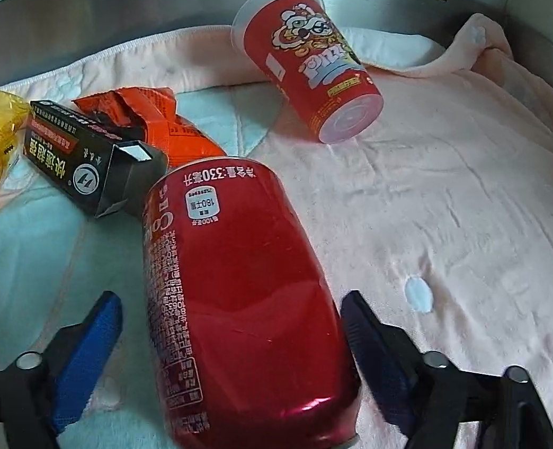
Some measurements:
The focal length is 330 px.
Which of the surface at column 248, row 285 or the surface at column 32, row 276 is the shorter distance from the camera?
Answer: the surface at column 248, row 285
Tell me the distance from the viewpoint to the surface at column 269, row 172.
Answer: 13.0 cm
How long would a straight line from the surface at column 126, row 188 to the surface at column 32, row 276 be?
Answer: 7.5 cm
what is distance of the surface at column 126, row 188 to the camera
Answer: 15.9 cm
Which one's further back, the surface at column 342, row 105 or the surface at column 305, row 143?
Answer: the surface at column 305, row 143
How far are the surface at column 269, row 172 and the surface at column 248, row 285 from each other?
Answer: 5.4 cm
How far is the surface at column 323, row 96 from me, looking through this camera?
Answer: 19.7 cm
